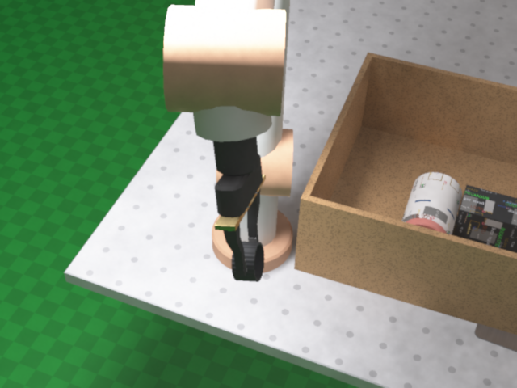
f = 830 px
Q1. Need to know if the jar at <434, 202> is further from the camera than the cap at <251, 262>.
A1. Yes

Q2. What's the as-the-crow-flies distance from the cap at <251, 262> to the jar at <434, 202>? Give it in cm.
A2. 57

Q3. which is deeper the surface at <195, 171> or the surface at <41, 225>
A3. surface at <41, 225>

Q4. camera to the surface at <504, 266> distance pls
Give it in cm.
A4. 121

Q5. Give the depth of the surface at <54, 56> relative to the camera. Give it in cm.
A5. 314

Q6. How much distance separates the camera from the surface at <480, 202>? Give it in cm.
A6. 140

